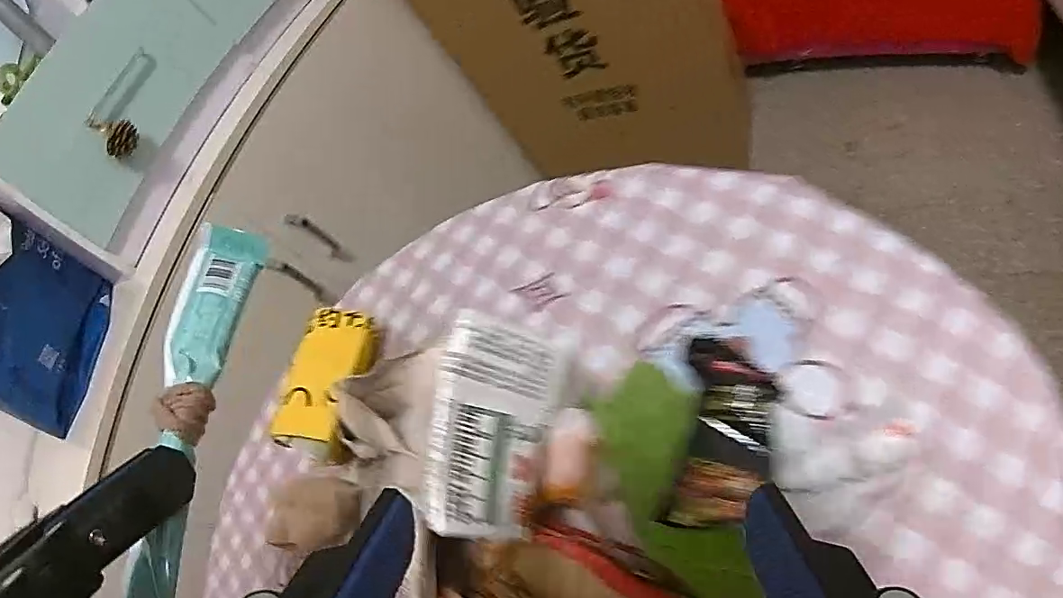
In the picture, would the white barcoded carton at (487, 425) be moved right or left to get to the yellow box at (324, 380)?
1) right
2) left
2)
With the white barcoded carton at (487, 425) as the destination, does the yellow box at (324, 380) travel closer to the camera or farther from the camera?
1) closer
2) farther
1)
